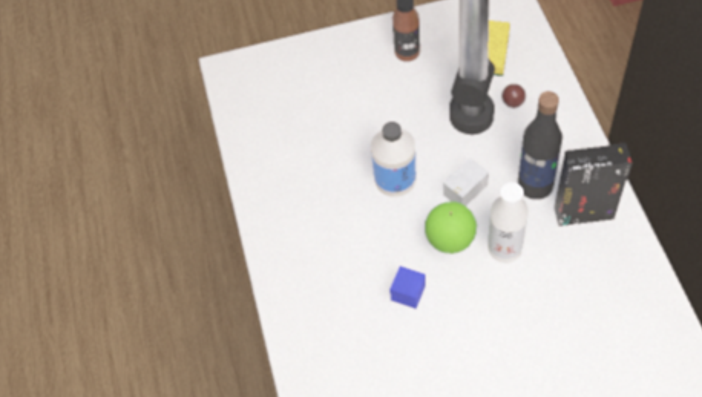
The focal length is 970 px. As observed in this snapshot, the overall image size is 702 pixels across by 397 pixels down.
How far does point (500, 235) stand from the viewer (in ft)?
4.607

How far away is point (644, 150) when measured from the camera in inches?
84.44

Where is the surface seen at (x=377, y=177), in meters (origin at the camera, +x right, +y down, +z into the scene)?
(0.043, -0.034, 1.521)

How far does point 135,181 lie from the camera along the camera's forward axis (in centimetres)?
271.8

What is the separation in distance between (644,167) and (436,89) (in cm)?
75.0

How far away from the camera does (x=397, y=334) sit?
1.429 metres

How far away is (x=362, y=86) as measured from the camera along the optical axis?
1.669 metres

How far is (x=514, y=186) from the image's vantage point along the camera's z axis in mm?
1350

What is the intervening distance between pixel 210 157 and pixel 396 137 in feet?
4.519

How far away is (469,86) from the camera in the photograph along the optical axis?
1.493 metres

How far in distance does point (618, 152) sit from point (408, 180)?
335mm

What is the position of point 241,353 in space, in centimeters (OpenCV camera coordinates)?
(-26.6, 37.9, 243.3)

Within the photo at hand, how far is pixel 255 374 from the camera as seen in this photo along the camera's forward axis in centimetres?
240.1

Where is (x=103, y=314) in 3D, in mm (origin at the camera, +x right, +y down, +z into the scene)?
(-619, 291, 2518)

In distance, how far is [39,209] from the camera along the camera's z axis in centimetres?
269.6

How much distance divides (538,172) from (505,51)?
290mm
